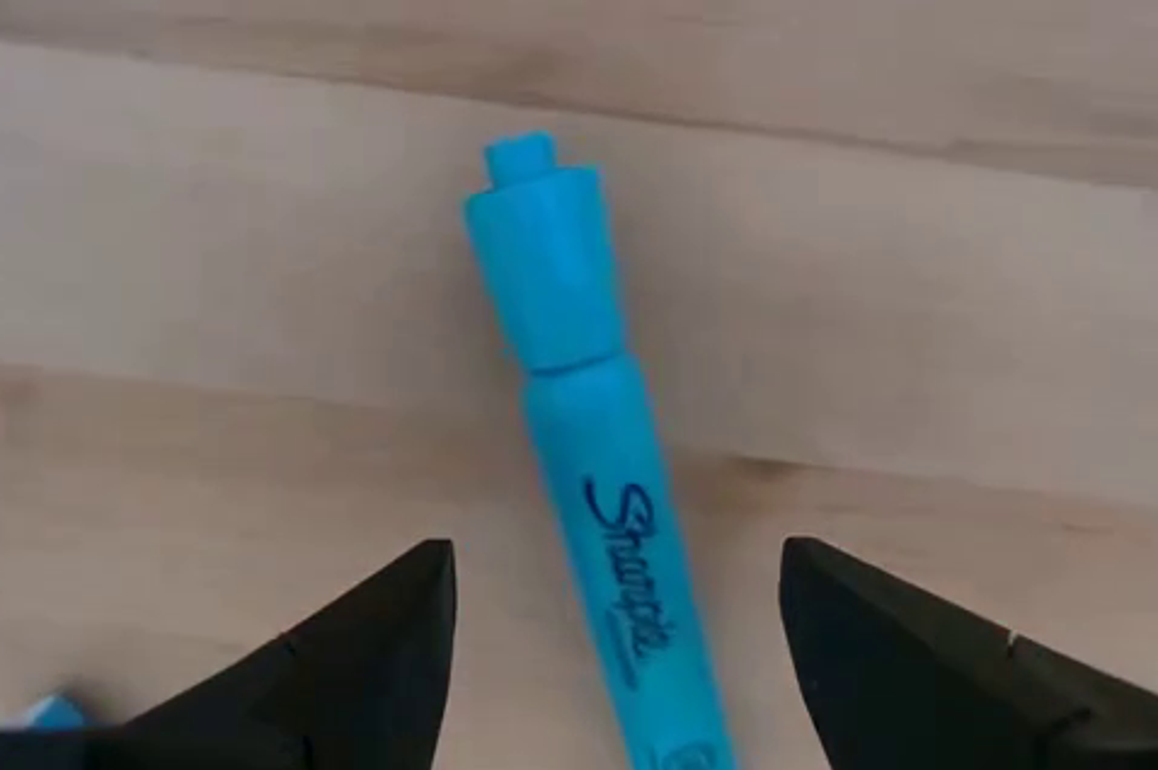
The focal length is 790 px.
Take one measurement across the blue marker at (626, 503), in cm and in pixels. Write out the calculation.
Physical span ≈ 1.6 cm
Endpoints: (560, 520), (668, 494)
Span in pixels = √((668 − 560)² + (520 − 494)²) = 111 px
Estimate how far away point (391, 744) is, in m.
0.076
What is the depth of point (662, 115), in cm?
11.2
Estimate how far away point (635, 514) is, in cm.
11.2
